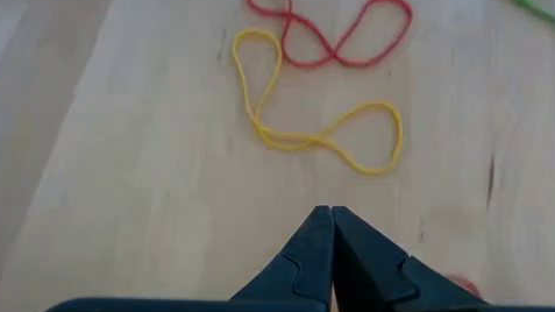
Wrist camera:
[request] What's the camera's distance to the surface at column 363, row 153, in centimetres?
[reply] roughly 20.5 centimetres
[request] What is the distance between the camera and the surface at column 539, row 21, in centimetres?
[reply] roughly 23.9 centimetres
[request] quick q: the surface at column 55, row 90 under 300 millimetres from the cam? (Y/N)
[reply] Y
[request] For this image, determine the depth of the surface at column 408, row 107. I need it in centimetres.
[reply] roughly 21.6 centimetres
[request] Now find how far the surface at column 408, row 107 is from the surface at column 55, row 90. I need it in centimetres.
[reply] roughly 20.1 centimetres
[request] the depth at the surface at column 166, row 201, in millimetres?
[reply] roughly 194 millimetres
